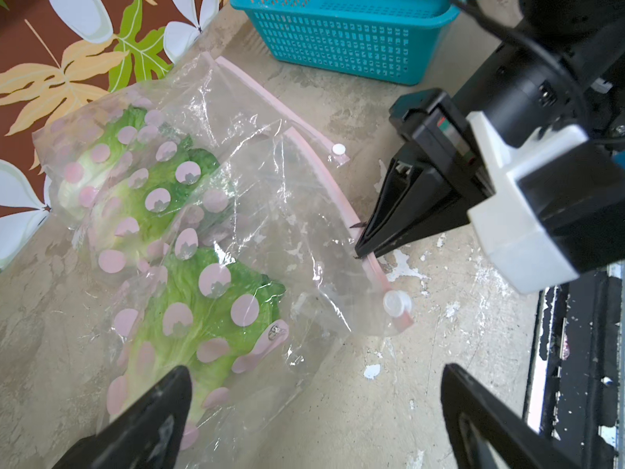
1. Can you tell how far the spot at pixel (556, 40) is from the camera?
14.1 cm
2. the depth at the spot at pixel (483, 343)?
25.0 cm
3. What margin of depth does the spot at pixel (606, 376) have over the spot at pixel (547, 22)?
8.9 cm
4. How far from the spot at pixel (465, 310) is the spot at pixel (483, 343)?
3.1 cm
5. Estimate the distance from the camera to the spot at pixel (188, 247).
22.2 cm
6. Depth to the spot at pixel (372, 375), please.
25.9 cm
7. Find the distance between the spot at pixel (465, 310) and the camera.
26.4 cm
